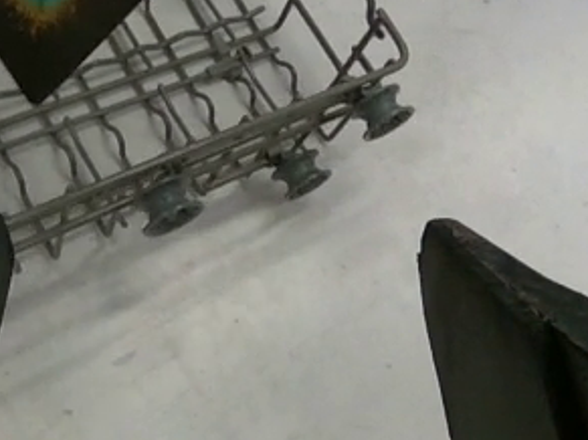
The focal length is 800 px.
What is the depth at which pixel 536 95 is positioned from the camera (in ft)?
1.811

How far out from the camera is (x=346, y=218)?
1.534 ft

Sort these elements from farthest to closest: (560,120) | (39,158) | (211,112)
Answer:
(560,120) > (211,112) > (39,158)

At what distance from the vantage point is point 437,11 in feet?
1.814

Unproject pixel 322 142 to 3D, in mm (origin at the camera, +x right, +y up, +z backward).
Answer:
(17, 47, -482)

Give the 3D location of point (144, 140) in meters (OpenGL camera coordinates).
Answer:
(-0.084, 0.045, -0.441)

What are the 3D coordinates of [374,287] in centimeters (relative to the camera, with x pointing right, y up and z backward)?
(4.5, -3.7, -45.8)

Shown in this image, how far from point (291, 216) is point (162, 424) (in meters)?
0.135

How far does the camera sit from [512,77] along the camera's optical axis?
0.551 m

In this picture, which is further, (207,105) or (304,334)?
(207,105)

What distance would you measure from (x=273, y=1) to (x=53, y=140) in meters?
0.177

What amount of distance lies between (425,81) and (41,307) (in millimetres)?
285

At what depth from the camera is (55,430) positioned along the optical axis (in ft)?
1.232

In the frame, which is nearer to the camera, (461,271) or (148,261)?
(461,271)

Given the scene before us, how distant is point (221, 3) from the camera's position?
494mm

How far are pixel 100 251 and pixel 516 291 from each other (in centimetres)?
33.3

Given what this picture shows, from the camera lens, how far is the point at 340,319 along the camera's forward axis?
1.455 feet

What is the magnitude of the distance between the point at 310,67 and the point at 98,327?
211 mm

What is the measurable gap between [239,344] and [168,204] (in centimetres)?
11.0

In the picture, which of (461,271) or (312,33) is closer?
(461,271)

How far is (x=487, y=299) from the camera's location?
11.1cm

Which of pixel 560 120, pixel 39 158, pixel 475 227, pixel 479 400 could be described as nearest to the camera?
pixel 479 400

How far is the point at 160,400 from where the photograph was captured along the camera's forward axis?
39.6 centimetres
